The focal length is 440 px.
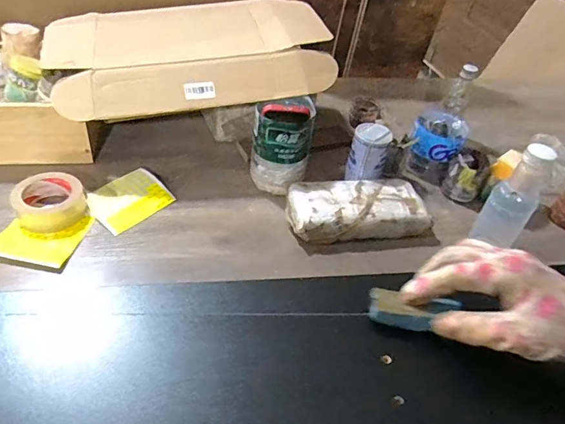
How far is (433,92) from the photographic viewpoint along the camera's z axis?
130.0 cm

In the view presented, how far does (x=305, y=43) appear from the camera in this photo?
0.832 meters

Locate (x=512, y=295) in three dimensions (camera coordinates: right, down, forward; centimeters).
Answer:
(15.9, 5.8, 31.3)

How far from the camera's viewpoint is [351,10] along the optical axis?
3.782ft

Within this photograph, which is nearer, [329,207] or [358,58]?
[329,207]

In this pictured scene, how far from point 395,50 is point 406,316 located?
1075 millimetres

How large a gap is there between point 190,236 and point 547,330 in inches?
21.45

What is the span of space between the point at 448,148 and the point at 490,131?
35.8cm

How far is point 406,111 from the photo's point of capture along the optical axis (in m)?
1.117

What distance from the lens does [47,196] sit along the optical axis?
2.510 ft

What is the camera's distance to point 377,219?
74.6cm

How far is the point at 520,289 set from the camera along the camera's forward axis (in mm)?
310

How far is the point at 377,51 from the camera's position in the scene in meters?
1.250

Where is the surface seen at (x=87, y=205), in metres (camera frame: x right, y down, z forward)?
(-0.336, -0.012, 0.750)

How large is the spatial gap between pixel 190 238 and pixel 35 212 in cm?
25.0

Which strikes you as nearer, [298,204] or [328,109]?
[298,204]

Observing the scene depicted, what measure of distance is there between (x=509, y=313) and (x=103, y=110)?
0.671 m

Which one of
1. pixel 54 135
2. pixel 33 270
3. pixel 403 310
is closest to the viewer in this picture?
pixel 403 310

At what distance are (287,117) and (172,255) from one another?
0.291 m

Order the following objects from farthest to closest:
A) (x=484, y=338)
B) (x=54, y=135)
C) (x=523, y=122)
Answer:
1. (x=523, y=122)
2. (x=54, y=135)
3. (x=484, y=338)

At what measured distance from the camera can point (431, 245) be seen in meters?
0.782

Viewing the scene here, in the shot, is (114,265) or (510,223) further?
(510,223)

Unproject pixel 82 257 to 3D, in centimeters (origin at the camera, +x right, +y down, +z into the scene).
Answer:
(-31.0, 7.0, 67.1)
